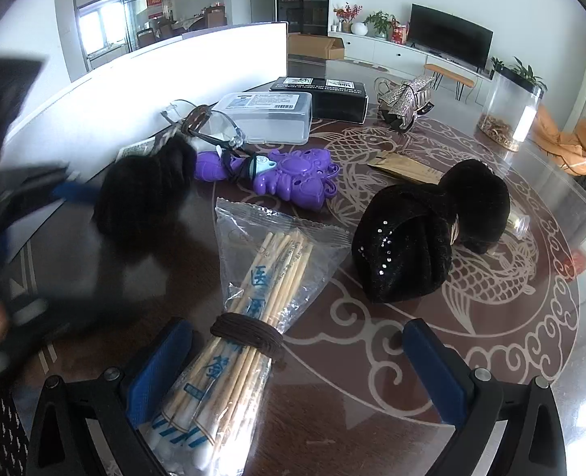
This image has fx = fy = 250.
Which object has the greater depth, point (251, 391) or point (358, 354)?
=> Point (358, 354) sits farther back.
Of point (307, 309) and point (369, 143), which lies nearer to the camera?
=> Closer: point (307, 309)
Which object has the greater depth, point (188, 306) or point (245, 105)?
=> The farther one is point (245, 105).
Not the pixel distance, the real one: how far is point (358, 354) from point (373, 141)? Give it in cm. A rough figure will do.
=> Approximately 19 cm.
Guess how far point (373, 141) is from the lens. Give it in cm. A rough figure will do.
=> 22 cm or so.
